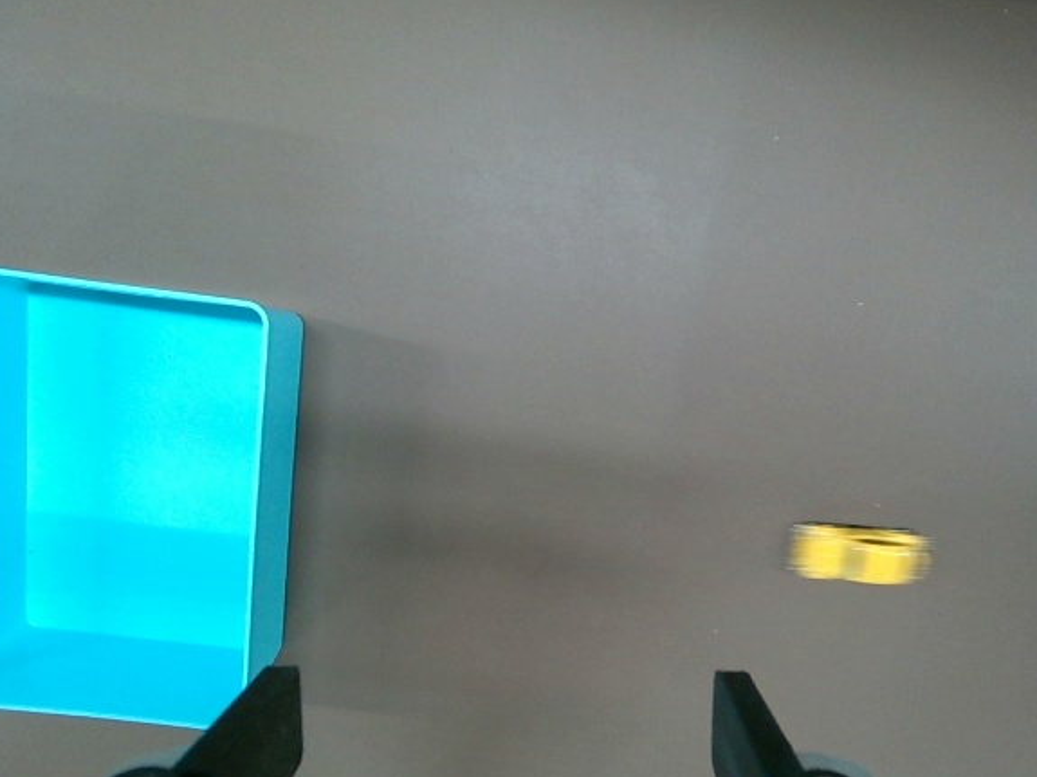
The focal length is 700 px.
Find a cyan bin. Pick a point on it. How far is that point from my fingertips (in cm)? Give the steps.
Where the fingertips would meet: pixel (509, 684), depth: about 16.4 cm
Cyan bin: pixel (134, 408), depth: about 58.2 cm
Ahead = object depth - fingertip depth = 58.2 - 16.4 = 41.8 cm
Right of the fingertips: about -34.1 cm
Down from the fingertips: about -7.3 cm
Distance = sqrt(ahead^2 + right^2 + down^2) = sqrt(41.8^2 + (-34.1)^2 + (-7.3)^2) = 54.4 cm
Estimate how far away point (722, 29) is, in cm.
54.7
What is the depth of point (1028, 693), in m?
0.642
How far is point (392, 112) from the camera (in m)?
0.552
